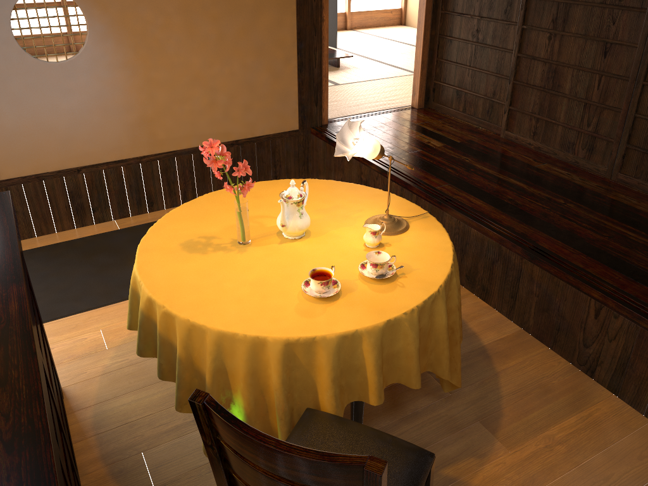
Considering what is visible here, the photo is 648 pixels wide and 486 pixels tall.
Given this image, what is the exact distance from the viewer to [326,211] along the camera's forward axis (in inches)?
103

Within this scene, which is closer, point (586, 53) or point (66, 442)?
point (66, 442)

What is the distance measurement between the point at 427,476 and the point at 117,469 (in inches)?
48.6

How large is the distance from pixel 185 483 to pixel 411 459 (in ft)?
3.12

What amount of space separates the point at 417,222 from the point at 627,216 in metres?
1.41

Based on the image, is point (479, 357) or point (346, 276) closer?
point (346, 276)

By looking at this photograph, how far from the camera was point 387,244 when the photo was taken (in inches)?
91.6

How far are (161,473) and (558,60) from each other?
340 centimetres

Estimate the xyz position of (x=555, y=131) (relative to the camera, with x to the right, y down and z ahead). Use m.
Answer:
(1.61, -0.66, 3.90)

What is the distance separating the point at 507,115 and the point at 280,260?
2719mm

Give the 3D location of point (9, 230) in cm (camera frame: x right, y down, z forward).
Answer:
(-104, 1, 185)

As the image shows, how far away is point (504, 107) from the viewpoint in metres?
4.31

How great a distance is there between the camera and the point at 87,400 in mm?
2486

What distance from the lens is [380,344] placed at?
187 cm

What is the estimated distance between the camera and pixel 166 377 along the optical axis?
207 centimetres

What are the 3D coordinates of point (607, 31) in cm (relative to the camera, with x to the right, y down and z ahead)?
(172, -118, 340)

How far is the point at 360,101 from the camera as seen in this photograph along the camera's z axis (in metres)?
5.24

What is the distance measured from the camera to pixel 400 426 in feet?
7.74

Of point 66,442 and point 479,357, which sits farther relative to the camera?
point 479,357

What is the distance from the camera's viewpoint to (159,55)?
3.74m

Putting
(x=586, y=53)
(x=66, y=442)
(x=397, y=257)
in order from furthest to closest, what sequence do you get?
1. (x=586, y=53)
2. (x=397, y=257)
3. (x=66, y=442)

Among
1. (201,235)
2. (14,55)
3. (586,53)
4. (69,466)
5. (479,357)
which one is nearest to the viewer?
(69,466)

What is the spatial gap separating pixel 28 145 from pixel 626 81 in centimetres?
372
